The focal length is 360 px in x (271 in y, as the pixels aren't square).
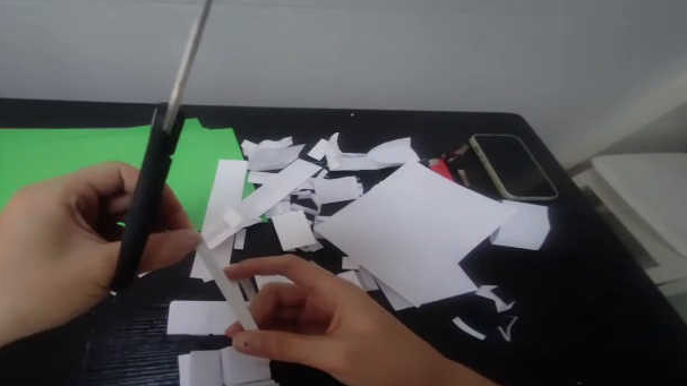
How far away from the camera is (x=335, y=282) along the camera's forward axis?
229mm

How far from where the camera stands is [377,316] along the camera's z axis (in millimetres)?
217

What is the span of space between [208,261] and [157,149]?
4.03 inches

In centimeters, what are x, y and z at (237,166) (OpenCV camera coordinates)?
(-13.2, -4.6, 44.5)

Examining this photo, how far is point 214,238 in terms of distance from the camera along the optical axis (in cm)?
36.0

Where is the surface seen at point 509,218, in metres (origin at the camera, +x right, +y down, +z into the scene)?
(0.186, 0.043, 0.479)

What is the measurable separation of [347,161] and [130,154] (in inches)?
11.36

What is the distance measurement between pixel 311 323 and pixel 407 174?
1.015ft

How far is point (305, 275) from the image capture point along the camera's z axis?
0.23 meters

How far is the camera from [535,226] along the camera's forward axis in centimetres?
48.6

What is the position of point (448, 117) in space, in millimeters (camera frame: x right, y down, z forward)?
(150, -149, 624)

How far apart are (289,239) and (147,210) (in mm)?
253

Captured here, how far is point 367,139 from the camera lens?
0.55m

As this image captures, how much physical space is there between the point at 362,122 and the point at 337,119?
0.124 ft

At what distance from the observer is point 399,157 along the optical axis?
20.59 inches

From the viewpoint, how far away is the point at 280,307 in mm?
242

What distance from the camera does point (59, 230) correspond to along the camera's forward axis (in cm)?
13.2
